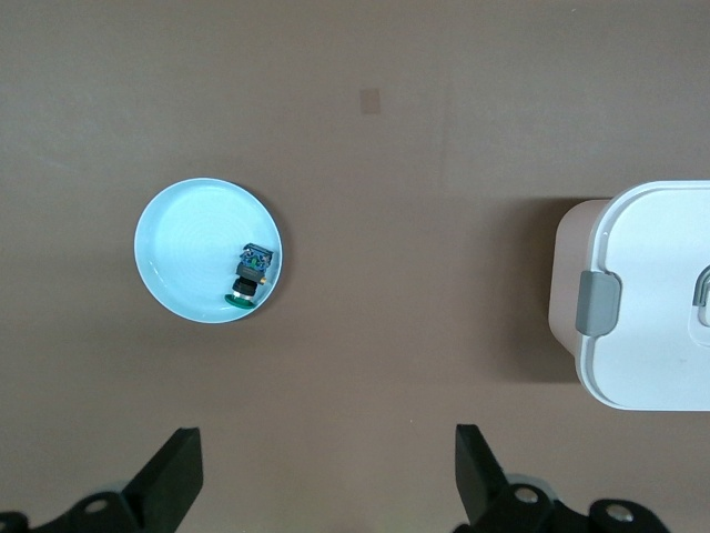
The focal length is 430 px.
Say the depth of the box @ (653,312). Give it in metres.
About 0.416 m from the camera.

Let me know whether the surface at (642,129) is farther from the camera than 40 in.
nope

